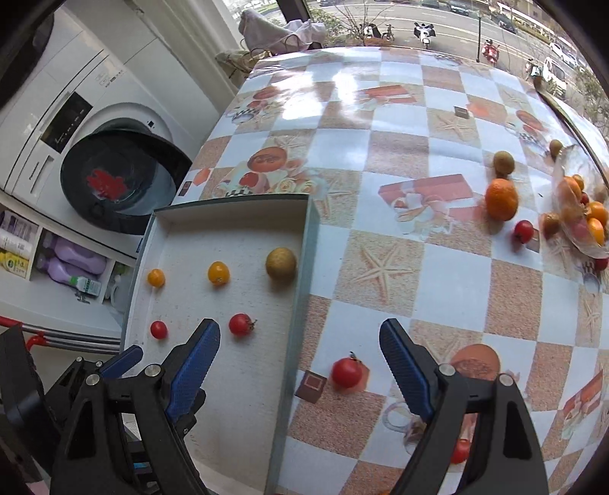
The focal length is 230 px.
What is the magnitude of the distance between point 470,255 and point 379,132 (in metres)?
0.162

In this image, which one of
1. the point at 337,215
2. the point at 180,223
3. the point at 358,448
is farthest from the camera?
the point at 180,223

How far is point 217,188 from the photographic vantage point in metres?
0.272

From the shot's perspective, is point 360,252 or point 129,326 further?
point 129,326

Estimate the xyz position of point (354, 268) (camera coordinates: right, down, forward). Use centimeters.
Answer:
(4.6, 0.7, 18.8)

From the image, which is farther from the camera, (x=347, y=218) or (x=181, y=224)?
(x=181, y=224)

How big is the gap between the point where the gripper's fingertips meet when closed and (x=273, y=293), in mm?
75

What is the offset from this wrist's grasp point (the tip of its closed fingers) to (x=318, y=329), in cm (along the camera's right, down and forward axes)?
(1.5, 1.9, 5.3)

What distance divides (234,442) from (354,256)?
8.11 inches

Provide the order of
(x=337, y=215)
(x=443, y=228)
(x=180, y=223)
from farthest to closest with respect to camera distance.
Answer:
(x=180, y=223), (x=337, y=215), (x=443, y=228)

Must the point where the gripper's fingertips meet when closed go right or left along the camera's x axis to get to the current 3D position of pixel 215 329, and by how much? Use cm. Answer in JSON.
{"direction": "left", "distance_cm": 4.3}

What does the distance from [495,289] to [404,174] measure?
5.30 inches

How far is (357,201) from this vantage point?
0.206 m

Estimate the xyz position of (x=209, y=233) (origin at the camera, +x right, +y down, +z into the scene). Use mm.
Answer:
(-99, -30, 247)

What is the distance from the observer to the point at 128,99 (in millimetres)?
533

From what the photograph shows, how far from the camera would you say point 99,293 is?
2.301ft

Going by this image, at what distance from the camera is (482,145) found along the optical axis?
0.177 meters

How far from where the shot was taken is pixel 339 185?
217 mm

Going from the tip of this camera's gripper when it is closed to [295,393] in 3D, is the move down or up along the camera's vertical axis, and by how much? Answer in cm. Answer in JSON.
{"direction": "down", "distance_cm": 7.3}

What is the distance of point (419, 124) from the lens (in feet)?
0.687

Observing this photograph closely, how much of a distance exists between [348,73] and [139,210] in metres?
0.787

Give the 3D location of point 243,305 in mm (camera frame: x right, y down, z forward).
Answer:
(-50, 41, 206)

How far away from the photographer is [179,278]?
0.242 metres

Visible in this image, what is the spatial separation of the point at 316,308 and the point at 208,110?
1.379 m

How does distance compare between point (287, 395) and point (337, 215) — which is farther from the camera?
point (337, 215)

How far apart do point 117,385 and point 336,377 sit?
138mm

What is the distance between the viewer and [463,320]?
145 millimetres
